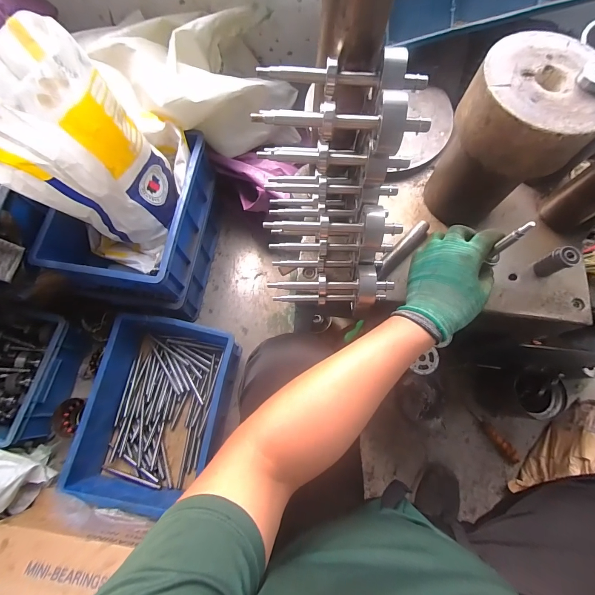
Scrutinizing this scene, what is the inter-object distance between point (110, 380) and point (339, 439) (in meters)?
0.67

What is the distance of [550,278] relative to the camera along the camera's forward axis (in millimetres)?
512

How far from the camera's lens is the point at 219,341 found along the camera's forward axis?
0.79 meters

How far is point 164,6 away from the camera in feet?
2.71

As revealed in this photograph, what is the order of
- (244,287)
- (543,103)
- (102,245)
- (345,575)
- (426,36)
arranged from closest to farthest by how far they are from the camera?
(345,575), (543,103), (426,36), (102,245), (244,287)

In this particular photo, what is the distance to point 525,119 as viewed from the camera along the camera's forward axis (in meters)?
0.33

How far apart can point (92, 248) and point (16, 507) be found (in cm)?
57.9

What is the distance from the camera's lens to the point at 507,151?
362 mm

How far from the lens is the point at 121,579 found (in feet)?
0.73

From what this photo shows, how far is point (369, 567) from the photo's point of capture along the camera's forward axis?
0.31 meters

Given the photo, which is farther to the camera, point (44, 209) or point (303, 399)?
point (44, 209)

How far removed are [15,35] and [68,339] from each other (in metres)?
0.62

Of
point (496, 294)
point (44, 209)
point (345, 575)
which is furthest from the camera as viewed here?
point (44, 209)

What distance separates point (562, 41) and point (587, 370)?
823 mm

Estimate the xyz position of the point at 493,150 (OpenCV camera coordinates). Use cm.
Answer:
(22.7, -17.0, 37.2)

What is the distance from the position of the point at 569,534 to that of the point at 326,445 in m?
0.35

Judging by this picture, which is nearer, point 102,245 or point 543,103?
point 543,103

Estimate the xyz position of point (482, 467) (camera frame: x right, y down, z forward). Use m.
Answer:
(0.478, 0.441, 0.832)

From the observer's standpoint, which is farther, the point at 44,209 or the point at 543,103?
the point at 44,209

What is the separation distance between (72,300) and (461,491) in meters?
1.11

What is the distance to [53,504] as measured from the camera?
0.66 metres

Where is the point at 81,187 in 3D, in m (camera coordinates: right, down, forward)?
(-0.419, -0.213, 0.625)

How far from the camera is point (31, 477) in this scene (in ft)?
2.19
